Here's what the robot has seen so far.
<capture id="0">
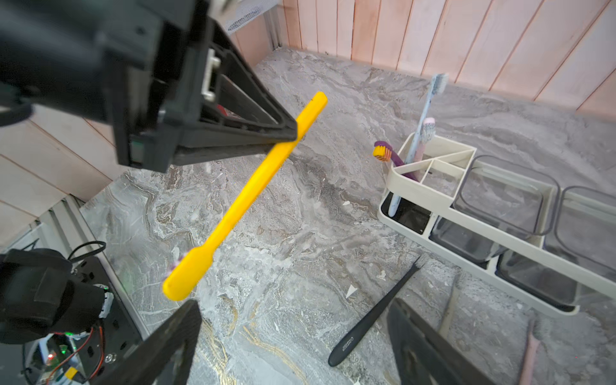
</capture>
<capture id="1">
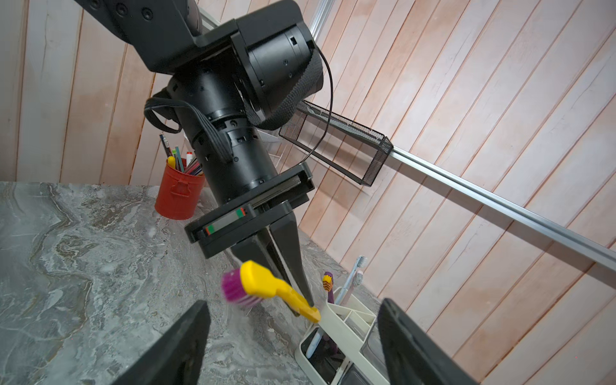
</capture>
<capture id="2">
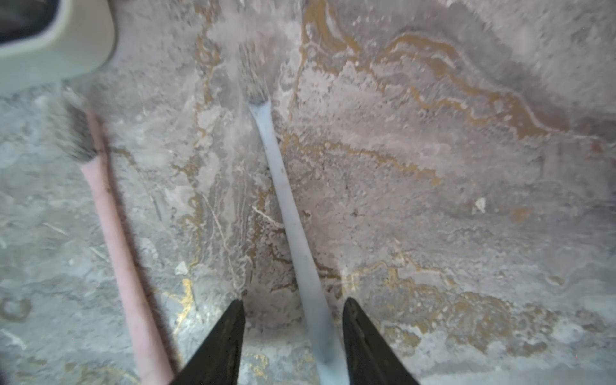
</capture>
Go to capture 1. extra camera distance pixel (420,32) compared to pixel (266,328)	29.5 cm
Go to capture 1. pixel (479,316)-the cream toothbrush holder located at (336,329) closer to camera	the cream toothbrush holder located at (336,329)
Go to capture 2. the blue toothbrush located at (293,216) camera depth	9.9 cm
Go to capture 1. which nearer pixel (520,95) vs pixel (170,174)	pixel (170,174)
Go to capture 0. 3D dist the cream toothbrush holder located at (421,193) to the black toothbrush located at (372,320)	16.3 cm
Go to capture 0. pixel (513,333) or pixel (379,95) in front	pixel (513,333)
